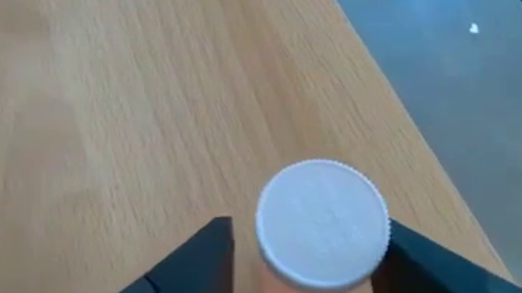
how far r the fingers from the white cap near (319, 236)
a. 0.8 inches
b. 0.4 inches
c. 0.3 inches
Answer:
a
